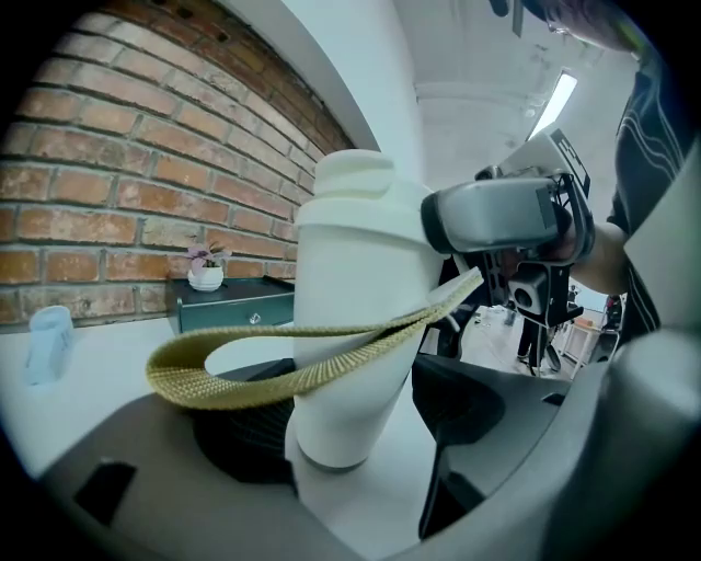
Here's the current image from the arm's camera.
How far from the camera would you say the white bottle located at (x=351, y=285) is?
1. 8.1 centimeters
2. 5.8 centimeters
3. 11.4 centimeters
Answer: 2.
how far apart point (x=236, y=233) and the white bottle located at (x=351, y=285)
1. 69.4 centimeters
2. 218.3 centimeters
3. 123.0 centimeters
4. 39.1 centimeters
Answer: 4.
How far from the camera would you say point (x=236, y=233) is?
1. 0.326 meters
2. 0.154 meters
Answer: 1.
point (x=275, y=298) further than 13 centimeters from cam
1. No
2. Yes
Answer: 2.
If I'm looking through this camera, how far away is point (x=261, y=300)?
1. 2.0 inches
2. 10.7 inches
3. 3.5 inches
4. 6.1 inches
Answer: 2.
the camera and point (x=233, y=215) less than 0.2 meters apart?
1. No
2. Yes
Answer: 1.
